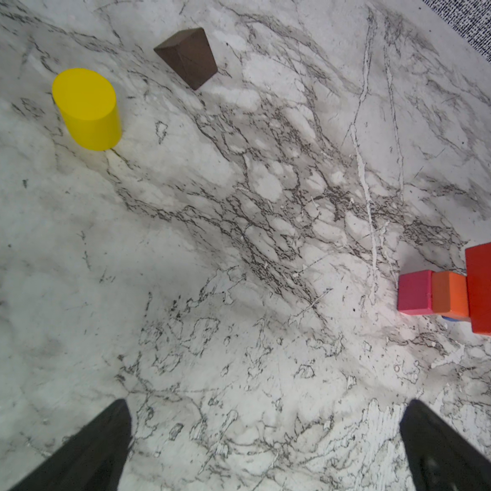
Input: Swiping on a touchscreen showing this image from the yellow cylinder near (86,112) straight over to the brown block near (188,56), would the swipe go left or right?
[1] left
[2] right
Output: 2
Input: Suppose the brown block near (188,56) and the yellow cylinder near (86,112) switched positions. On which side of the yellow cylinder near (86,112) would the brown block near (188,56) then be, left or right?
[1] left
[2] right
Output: 1
